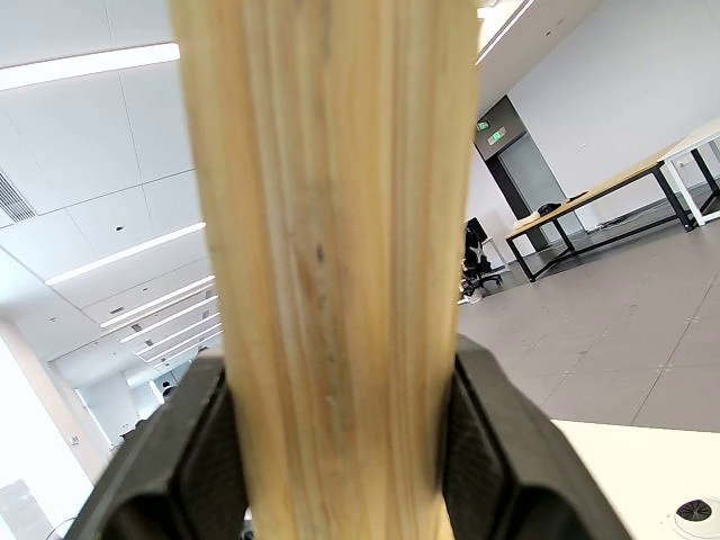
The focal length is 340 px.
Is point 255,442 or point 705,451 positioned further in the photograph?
point 705,451

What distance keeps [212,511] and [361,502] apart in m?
0.031

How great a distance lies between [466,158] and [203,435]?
68mm

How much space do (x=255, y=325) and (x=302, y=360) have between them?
1.1cm

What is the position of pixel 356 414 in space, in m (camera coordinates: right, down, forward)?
(0.000, 0.022, 0.068)

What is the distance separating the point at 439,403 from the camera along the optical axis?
0.070m

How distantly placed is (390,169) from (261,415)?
52 millimetres

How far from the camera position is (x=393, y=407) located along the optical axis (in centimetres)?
6.8

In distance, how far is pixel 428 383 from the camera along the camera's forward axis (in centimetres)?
6.8

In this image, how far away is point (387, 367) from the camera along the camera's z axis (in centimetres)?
6.5

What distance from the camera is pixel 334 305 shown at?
61 mm

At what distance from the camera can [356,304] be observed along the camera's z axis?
0.062m

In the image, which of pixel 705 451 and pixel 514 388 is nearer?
pixel 514 388

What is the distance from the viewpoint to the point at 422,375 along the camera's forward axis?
0.220ft

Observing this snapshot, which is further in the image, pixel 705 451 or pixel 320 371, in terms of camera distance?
pixel 705 451

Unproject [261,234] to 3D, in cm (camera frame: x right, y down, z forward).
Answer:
(-1.6, -1.1, 5.8)

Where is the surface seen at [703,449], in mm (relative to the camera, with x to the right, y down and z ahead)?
(404, 170, 386)

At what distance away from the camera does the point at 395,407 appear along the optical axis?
6.8cm

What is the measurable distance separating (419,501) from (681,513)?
44.8 centimetres

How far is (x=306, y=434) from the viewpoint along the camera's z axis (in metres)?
0.068

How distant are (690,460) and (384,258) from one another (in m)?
0.534
